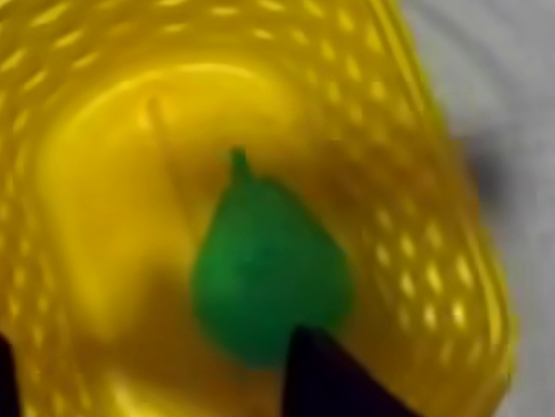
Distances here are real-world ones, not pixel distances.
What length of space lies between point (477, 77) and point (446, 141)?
0.414ft

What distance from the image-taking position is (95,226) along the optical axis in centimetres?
31.5

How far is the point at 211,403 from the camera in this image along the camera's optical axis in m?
0.301

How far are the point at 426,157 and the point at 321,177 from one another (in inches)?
3.51

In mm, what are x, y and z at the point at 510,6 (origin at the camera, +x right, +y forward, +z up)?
(120, 335, 100)

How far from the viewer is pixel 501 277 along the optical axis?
215mm

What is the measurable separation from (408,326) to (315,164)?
3.78 inches

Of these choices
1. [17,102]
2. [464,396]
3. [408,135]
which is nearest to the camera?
[464,396]

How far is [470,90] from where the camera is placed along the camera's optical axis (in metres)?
0.329

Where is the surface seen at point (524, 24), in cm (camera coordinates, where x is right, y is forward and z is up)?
(12.6, 33.3, 9.1)

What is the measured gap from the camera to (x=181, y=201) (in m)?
0.318

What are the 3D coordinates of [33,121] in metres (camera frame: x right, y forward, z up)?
(-0.109, 0.303, 0.039)

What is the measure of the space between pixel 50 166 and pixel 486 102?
20.9 cm

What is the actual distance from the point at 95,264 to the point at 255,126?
96mm

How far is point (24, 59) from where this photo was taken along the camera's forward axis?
26.7cm

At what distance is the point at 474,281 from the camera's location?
22.3 centimetres

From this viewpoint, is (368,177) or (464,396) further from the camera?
(368,177)

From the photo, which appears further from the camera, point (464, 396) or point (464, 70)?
point (464, 70)

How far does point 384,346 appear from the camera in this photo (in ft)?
0.846

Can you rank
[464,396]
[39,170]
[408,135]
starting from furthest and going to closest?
1. [39,170]
2. [408,135]
3. [464,396]

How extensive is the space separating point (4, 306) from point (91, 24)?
12.0 cm

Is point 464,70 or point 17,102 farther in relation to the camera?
point 464,70

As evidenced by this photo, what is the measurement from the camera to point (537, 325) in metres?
0.313
